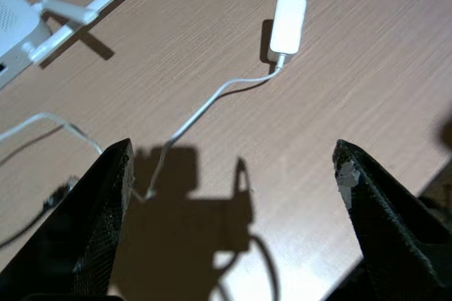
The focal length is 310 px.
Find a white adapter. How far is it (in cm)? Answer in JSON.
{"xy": [285, 42], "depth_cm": 30.3}
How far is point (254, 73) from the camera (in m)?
0.336
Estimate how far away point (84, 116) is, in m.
0.333
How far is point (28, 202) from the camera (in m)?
0.310
